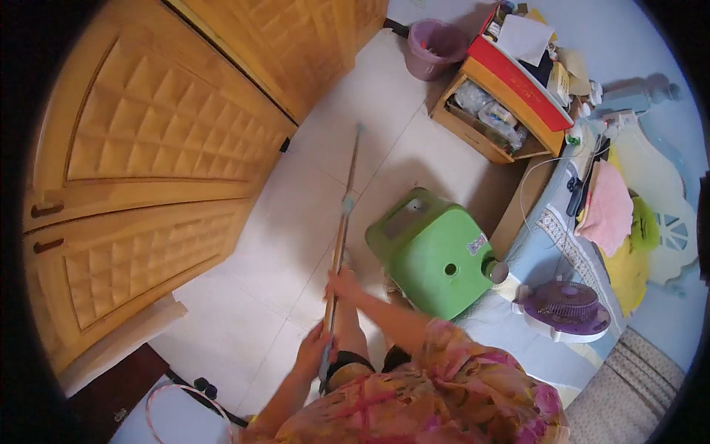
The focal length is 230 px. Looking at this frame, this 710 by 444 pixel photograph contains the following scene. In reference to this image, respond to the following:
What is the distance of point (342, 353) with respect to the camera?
575mm

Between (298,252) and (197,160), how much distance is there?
701 millimetres

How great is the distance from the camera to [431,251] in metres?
0.63

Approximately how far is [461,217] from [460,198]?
0.51 m

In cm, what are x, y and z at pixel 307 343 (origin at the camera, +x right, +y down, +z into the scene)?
(-12.0, 22.2, 38.7)

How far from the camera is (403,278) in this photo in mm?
660

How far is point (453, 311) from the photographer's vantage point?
0.67 meters

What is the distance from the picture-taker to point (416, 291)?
659 mm

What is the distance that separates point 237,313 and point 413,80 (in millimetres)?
1649

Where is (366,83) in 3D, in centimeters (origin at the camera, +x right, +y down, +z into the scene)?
(-1.3, -70.9, 94.9)

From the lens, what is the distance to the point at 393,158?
3.437ft

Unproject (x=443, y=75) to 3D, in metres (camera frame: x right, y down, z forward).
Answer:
(0.352, -0.722, 0.849)

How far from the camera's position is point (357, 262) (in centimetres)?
106.3

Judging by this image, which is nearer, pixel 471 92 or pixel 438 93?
pixel 471 92

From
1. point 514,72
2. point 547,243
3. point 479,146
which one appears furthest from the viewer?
point 479,146

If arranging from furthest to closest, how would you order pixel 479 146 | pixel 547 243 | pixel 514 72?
pixel 479 146 → pixel 547 243 → pixel 514 72

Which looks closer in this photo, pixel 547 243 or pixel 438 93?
pixel 547 243

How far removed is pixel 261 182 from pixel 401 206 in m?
0.64

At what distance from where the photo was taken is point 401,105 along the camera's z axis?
3.260 feet

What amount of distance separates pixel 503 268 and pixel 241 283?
1221mm

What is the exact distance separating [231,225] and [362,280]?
682 millimetres

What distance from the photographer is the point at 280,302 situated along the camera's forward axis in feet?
3.71
